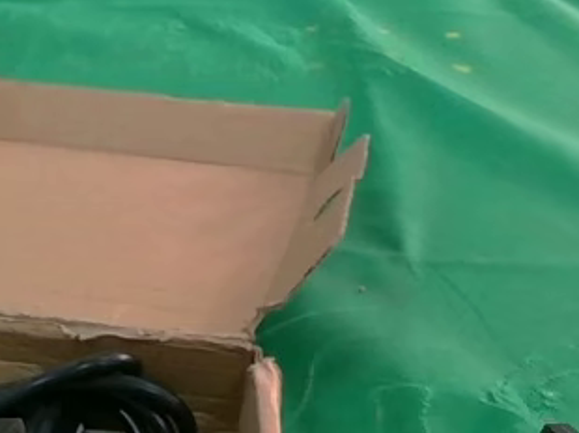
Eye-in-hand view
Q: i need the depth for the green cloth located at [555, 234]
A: Approx. 374 millimetres.
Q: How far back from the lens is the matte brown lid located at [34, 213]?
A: Approx. 358 millimetres.
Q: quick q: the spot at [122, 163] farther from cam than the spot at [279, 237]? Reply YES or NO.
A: YES.
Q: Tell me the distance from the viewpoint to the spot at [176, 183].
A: Approx. 390 millimetres.
